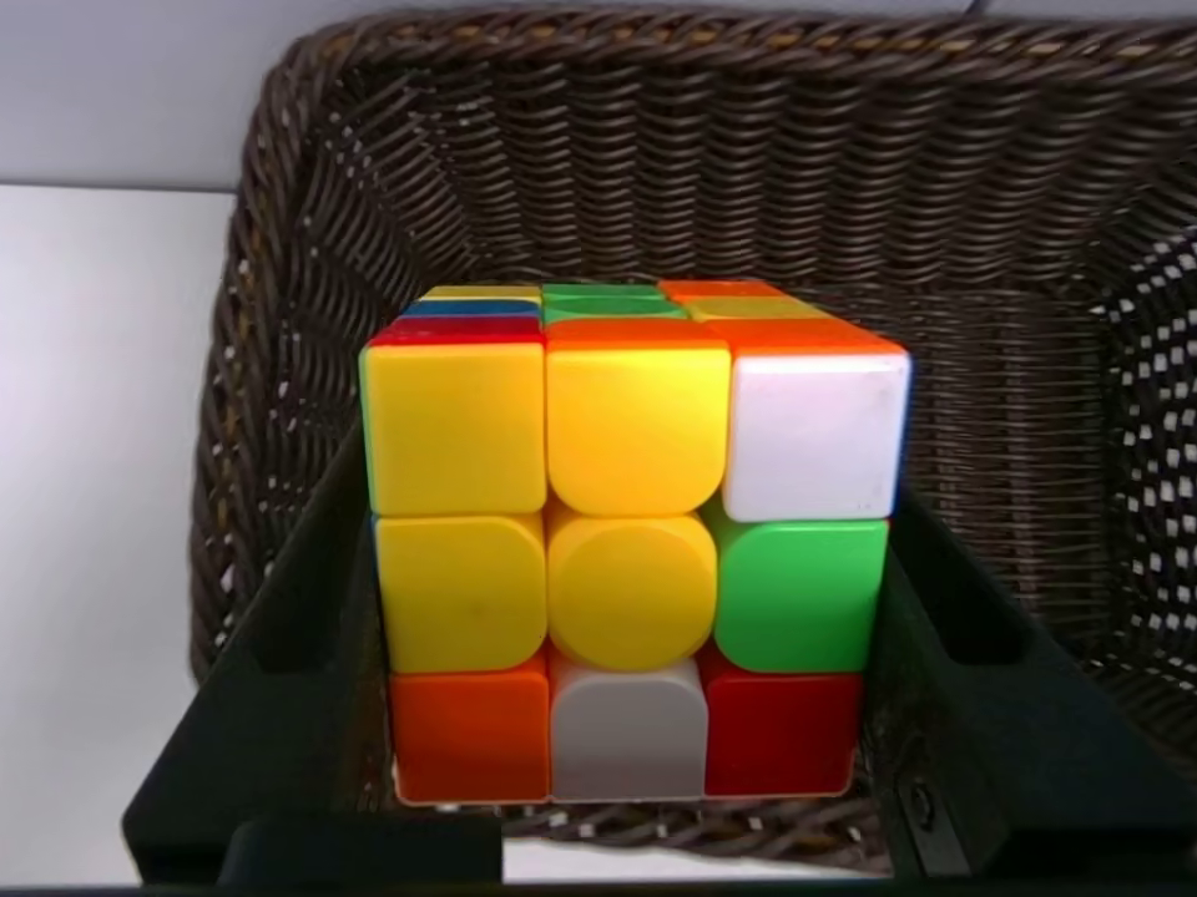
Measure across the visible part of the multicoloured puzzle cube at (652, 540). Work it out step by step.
Physical size ~ 6.0 cm
Opposite edges: (377, 545), (886, 537)
Apparent size = sqrt((886 - 377)**2 + (545 - 537)**2) = 509 px
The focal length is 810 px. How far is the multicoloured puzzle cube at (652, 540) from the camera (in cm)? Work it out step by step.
Distance = focal length * physical size / apparent size = 810 * 6.0 / 509 = 9.5 cm
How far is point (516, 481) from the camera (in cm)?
9.2
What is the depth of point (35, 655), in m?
0.301
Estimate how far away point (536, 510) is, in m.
0.093
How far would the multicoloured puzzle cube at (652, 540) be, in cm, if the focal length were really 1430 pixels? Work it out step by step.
Distance = focal length * physical size / apparent size = 1430 * 6.0 / 509 = 16.9 cm
